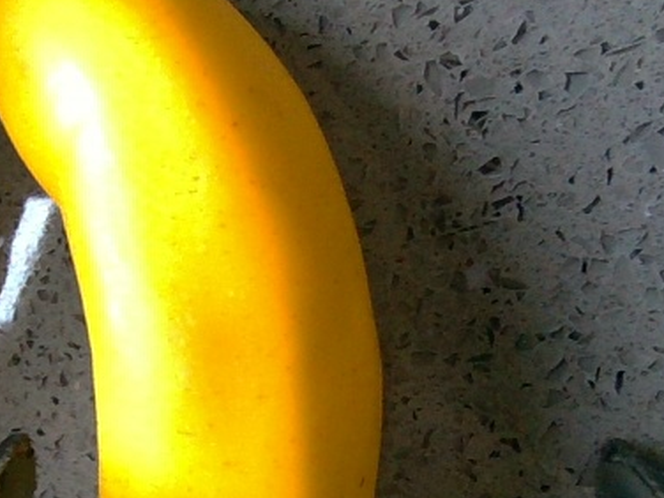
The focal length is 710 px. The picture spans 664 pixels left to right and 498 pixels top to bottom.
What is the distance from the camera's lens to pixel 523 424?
0.106 meters

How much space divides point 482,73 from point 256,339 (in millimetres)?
51

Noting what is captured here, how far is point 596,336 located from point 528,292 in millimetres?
11

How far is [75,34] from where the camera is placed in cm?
8.4

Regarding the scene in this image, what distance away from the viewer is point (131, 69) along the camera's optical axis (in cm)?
8.3

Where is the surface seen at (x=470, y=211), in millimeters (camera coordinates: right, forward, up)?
(20, 105, 5)

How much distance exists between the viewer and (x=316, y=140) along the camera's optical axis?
0.093 meters

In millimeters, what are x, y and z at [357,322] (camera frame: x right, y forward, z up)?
(3, 92, -10)

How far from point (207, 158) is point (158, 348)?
0.023m

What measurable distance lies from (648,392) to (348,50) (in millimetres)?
65

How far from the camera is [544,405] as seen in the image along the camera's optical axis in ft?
0.344

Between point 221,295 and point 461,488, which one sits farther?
point 461,488

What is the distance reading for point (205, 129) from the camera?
82 mm

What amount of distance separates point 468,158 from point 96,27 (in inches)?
2.12

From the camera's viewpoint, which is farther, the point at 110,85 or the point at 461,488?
the point at 461,488

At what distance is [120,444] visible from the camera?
8.5cm

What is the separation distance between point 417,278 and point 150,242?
1.70 inches

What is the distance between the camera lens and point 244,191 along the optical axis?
82 mm

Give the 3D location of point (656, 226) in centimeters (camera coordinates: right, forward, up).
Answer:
(4.3, 9.9, 0.3)

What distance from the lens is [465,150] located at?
10.5 centimetres
